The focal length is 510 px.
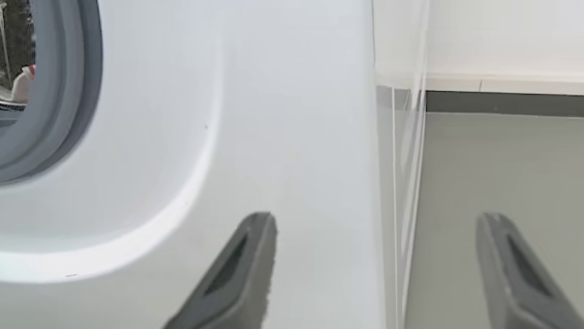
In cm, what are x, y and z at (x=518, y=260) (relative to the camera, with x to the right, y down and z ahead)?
(4.2, 1.8, 9.1)

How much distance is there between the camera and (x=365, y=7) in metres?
0.202

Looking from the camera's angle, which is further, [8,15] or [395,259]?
[8,15]

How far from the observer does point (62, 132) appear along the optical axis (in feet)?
1.042

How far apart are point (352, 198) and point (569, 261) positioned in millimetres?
478

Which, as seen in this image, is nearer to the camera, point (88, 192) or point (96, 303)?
point (88, 192)

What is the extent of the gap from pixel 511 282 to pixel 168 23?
0.689ft

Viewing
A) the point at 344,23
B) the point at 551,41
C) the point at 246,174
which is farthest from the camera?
the point at 551,41

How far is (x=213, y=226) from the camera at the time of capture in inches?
12.19

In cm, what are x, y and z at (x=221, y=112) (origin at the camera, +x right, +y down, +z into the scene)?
(-3.3, -2.5, 25.2)

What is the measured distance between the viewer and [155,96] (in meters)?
0.284

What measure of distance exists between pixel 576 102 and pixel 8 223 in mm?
806

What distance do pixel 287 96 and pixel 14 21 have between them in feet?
1.868

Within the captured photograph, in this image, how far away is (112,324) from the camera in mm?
429

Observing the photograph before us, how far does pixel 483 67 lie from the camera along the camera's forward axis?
2.709 ft

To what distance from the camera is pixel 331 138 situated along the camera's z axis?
0.245 m

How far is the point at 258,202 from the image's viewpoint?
287 mm

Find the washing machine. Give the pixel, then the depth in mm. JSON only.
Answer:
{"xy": [286, 91], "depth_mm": 235}
